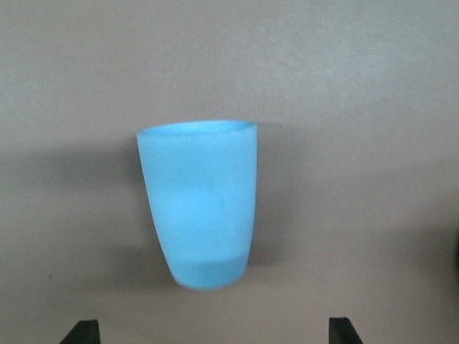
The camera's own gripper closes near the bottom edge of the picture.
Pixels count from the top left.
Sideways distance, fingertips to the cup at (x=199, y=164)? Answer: Around 1.4 cm to the left.
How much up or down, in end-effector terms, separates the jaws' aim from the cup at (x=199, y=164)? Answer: Shift 6.3 cm up to line up.
